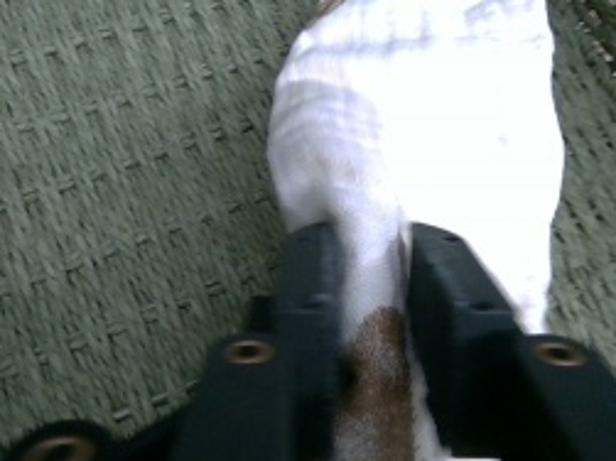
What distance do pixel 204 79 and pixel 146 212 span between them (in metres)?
0.053

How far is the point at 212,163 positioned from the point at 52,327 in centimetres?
7.1

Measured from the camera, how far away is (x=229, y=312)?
16.5 centimetres

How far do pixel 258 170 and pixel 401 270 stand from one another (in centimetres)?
9.4

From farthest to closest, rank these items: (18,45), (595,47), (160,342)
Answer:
(595,47) → (18,45) → (160,342)

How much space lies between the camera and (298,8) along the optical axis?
20.1 centimetres

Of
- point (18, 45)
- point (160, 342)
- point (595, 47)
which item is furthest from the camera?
point (595, 47)

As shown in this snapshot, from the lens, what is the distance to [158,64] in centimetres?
18.9

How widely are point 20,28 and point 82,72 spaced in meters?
0.028

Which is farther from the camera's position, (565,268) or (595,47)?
(595,47)

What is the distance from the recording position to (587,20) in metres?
0.207

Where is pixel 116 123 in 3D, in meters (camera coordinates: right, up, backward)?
(-0.064, 0.036, -0.181)

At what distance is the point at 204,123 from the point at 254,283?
0.191 ft

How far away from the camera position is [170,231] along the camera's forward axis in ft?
0.562

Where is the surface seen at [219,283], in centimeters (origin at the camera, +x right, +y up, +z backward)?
(-2.8, -1.7, -16.8)

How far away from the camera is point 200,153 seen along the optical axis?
180mm

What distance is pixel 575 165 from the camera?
0.633 ft

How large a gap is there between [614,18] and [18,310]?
0.752 ft

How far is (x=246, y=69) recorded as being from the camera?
0.628 feet

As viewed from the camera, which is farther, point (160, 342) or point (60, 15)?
point (60, 15)

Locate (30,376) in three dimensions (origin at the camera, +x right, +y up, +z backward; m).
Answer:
(-0.080, -0.042, -0.154)

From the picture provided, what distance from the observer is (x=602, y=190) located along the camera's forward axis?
7.51 inches
